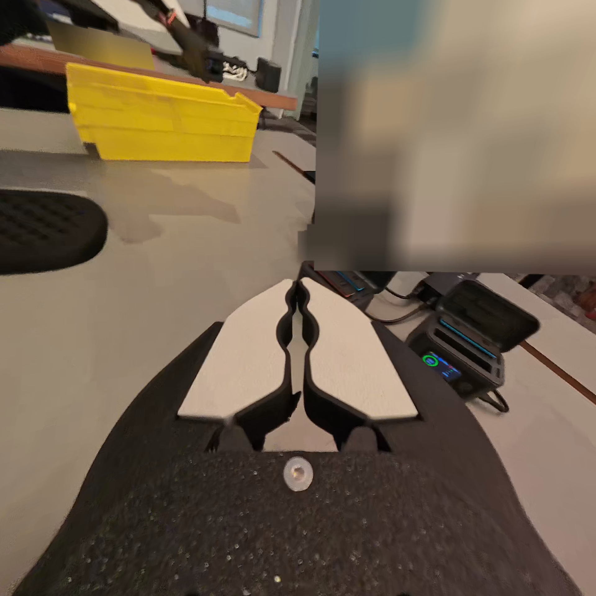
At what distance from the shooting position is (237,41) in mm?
3201

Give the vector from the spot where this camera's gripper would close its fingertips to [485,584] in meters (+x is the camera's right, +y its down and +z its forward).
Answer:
(0.028, 0.051, -0.107)

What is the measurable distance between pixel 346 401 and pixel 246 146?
58.0 cm

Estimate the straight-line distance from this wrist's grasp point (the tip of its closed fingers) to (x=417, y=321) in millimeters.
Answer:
235

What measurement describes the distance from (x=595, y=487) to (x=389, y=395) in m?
0.318

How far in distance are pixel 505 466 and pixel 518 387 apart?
4.16 inches

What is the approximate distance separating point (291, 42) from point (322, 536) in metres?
4.682

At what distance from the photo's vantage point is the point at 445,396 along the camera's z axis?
0.068 m

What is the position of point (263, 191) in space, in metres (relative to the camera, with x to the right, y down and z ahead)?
(-0.065, -0.199, 0.468)

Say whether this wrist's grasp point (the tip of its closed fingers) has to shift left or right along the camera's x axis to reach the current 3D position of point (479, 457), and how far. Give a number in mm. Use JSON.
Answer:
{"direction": "right", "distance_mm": 40}

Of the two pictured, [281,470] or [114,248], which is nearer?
[281,470]

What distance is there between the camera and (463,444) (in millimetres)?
58

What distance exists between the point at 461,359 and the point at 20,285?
15.65 inches

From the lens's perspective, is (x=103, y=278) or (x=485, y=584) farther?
(x=103, y=278)

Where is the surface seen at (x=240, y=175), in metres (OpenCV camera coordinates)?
(-0.113, -0.240, 0.492)

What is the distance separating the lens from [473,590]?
37 mm

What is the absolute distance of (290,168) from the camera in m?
0.584

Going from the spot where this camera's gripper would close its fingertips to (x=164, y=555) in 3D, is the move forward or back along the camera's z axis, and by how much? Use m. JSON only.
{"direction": "back", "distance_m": 0.104}

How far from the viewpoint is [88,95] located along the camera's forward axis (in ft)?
1.123

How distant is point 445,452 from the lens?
56mm

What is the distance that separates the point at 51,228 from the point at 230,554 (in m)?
0.342

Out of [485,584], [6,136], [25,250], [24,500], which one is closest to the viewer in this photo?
[485,584]

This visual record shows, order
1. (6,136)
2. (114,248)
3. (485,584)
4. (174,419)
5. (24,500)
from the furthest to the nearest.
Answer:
1. (6,136)
2. (114,248)
3. (24,500)
4. (174,419)
5. (485,584)

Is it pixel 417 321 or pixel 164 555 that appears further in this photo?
pixel 417 321

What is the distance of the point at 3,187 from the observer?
309 mm

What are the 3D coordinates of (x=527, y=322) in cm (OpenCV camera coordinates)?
(20.9, 2.2, 22.8)

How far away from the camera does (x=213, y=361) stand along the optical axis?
0.079 meters
